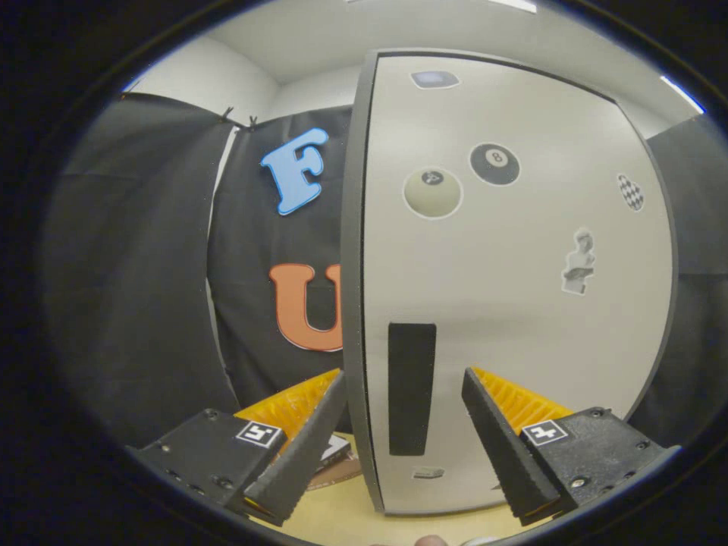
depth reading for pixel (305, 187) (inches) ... 30.1
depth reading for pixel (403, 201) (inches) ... 6.9
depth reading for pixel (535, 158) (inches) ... 6.0
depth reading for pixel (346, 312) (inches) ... 7.2
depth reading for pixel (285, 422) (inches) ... 3.3
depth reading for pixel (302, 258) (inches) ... 29.9
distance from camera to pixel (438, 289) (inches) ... 6.8
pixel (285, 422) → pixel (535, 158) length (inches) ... 10.5
